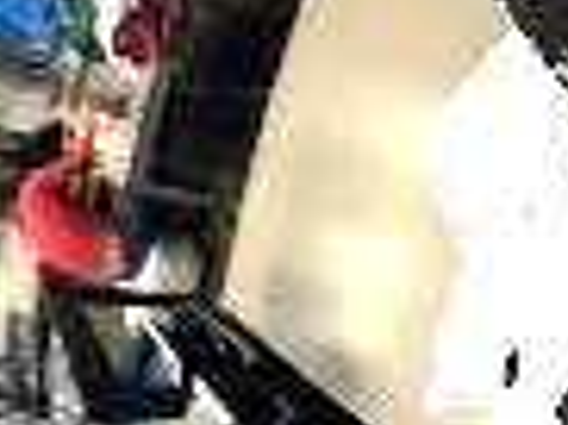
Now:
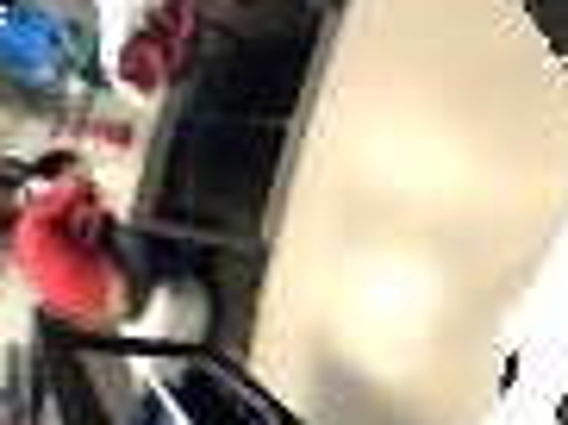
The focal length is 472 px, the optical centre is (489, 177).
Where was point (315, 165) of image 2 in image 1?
[276, 131]
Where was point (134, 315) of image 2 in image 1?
[129, 272]
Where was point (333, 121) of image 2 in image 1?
[291, 95]
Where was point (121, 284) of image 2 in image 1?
[118, 244]
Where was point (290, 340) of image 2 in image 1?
[254, 273]
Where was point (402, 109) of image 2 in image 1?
[340, 86]
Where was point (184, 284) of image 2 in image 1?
[176, 242]
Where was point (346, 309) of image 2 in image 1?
[295, 245]
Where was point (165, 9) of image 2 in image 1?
out of view
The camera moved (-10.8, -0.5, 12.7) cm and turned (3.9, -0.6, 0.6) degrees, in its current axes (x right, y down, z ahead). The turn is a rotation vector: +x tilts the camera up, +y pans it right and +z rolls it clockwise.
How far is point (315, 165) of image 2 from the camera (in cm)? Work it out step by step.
Same point in image 1: (276, 131)
Lens distortion: too large to triangulate
Depth ≈ 61.4 cm
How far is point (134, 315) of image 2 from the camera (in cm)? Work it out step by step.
Same point in image 1: (129, 272)
Lens distortion: too large to triangulate
Depth ≈ 170.5 cm
